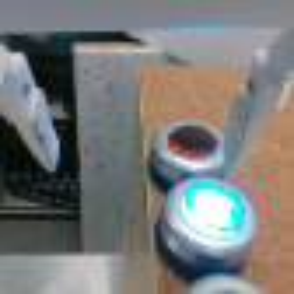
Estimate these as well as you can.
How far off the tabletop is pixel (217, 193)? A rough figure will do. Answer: 44 millimetres
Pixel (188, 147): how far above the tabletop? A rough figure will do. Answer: 39 millimetres
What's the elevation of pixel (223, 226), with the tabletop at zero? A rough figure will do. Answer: 42 millimetres
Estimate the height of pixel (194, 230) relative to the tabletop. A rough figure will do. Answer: 40 millimetres
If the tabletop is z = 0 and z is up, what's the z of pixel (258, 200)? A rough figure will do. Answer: 0 millimetres
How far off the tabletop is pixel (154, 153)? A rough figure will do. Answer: 29 millimetres
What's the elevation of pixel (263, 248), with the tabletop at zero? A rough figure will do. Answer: 0 millimetres
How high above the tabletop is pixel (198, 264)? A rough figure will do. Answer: 22 millimetres
